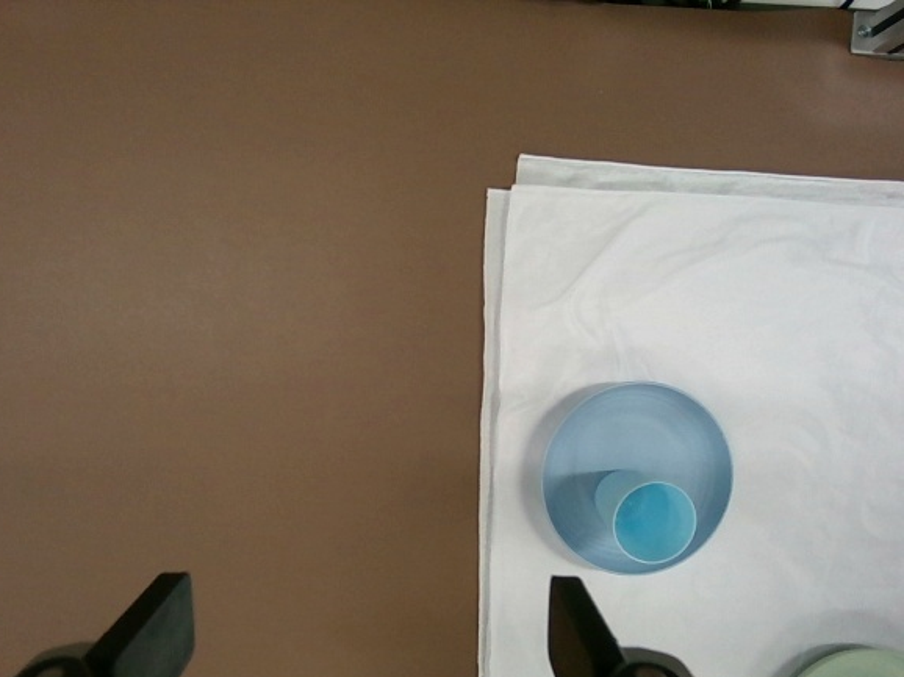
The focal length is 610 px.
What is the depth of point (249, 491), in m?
0.62
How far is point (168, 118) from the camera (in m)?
0.60
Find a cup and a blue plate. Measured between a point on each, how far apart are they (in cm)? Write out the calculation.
Cup: pixel (648, 515), depth ≈ 58.9 cm
Blue plate: pixel (648, 429), depth ≈ 62.4 cm
Offset across the image ≈ 8.2 cm
Depth offset = 62.4 - 58.9 = 3.5 cm
Total distance = √(offset across the image² + depth offset²) = √(8.2² + 3.5²) = 8.9 cm
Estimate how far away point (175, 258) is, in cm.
60.4
